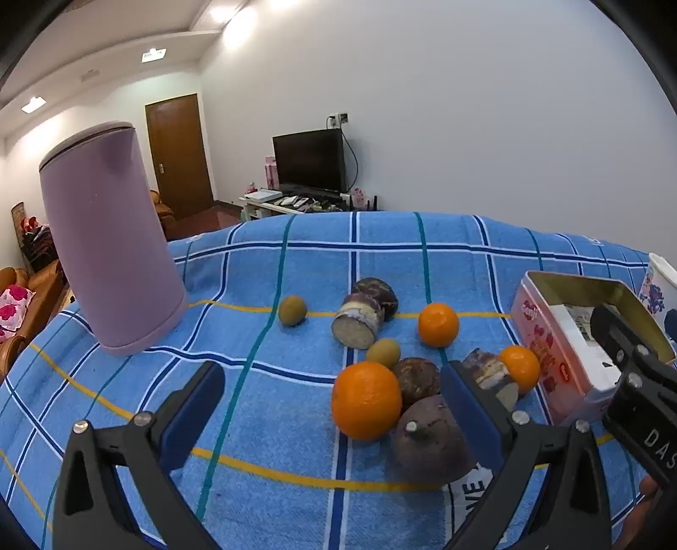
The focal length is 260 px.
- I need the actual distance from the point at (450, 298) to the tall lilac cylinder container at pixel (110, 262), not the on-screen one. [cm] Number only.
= 34.0
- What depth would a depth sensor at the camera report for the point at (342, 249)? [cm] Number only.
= 28.3
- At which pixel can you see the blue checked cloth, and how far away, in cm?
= (262, 270), 28.4 cm
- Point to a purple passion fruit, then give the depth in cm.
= (429, 439), 10.1 cm
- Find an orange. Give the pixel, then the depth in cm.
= (365, 400), 12.9 cm
